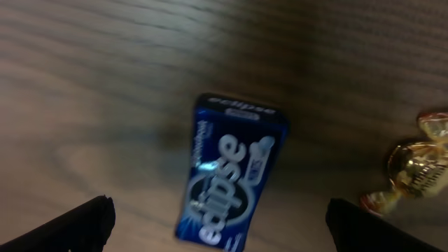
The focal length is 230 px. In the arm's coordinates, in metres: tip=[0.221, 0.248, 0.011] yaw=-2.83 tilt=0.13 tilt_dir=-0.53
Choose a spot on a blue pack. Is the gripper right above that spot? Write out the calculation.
Blue pack: pixel (231, 171)
Going straight down, the gripper lands at: (225, 187)
Error right in the picture ≈ 0.003 m
Error up in the picture ≈ 0.009 m
Picture right, in the arm's axes = (cos(yaw), sin(yaw)) = (cos(-2.83), sin(-2.83)) = (-0.952, -0.307)
Picture up, in the arm's axes = (-sin(yaw), cos(yaw)) = (0.307, -0.952)
Move = error right * picture right + error up * picture up = 0.003 * (-0.952, -0.307) + 0.009 * (0.307, -0.952) = (0.000, -0.009) m
Goal = tip + move = (0.221, 0.248) + (0.000, -0.009) = (0.221, 0.239) m
Distance to move = sqrt(0.000^2 + (-0.009)^2) = 0.009 m
Lined up (within 0.02 m)? 0.009 < 0.02, so yes
